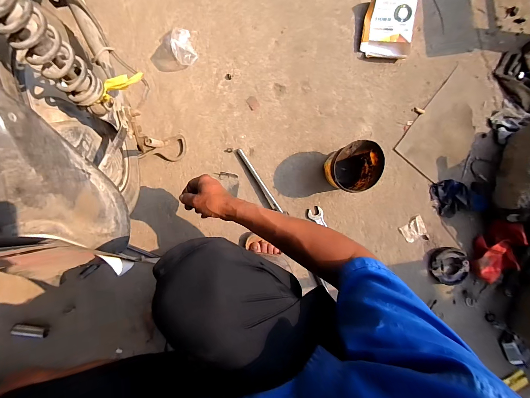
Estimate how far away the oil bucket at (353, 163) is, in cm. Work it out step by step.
Opposite edges: (323, 165), (384, 165)
True size: about 16.0 cm
Apparent size = 384 - 323 = 61 px
Focal length: about 250 px
Distance from the camera = focal length * true size / apparent size = 250 * 16.0 / 61 = 65.6 cm
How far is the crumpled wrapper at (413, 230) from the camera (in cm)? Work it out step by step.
Opposite edges: (417, 215), (427, 240)
True size: about 7.8 cm
Apparent size = sqrt((427 - 417)^2 + (240 - 215)^2) = 27 px
Distance from the camera = focal length * true size / apparent size = 250 * 7.8 / 27 = 72.2 cm
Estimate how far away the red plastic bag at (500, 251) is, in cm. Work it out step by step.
Opposite edges: (496, 219), (496, 282)
True size: about 17.5 cm
Apparent size = 282 - 219 = 63 px
Distance from the camera = focal length * true size / apparent size = 250 * 17.5 / 63 = 69.4 cm
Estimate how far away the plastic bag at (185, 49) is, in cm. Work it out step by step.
Opposite edges: (175, 27), (188, 66)
True size: about 10.3 cm
Apparent size = sqrt((188 - 175)^2 + (66 - 27)^2) = 41 px
Distance from the camera = focal length * true size / apparent size = 250 * 10.3 / 41 = 62.8 cm
